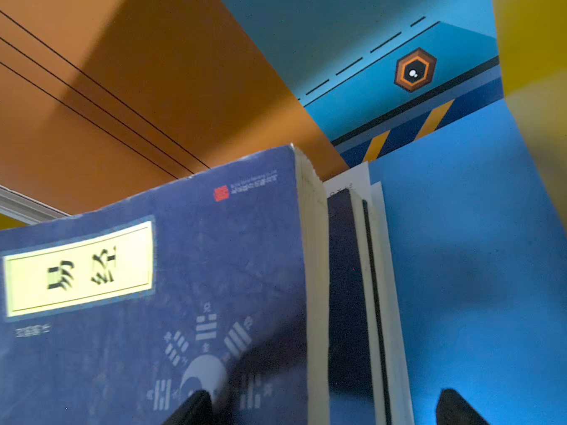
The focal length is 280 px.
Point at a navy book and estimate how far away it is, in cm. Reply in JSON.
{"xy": [147, 300], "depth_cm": 12.2}
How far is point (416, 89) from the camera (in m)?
0.34
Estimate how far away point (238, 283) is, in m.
0.11
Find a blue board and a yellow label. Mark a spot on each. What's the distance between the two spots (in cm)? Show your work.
Blue board: pixel (509, 338), depth ≈ 14.2 cm
Yellow label: pixel (97, 268), depth ≈ 13.3 cm
Difference in the image plane ≈ 20.3 cm
Depth difference = 14.2 - 13.3 = 0.9 cm
Total distance = √(difference in the image plane² + depth difference²) = √(20.3² + 0.9²) = 20.3 cm
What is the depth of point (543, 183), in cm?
15.8
